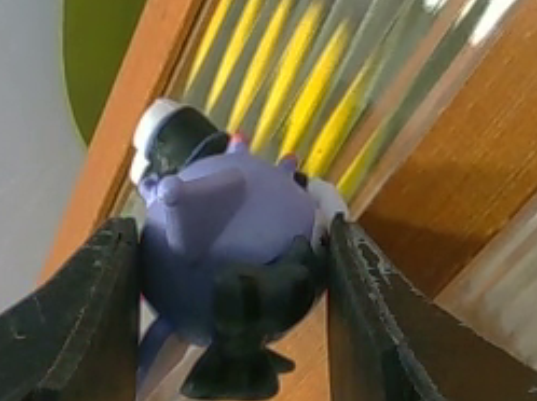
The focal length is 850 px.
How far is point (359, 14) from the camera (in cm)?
16.0
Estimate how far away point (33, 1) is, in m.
0.61
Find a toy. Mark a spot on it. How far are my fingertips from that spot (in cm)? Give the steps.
Where the fingertips would meet: pixel (235, 240), depth ~ 14.9 cm
Toy: pixel (233, 238), depth ~ 13.0 cm
Forward = object depth - fingertip depth = 13.0 - 14.9 = -1.9 cm
Right of the fingertips ~ 0.0 cm
Down from the fingertips ~ -0.3 cm
Distance = sqrt(forward**2 + right**2 + down**2) = sqrt((-1.9)**2 + 0.0**2 + (-0.3)**2) = 1.9 cm
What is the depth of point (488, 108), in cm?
12.9
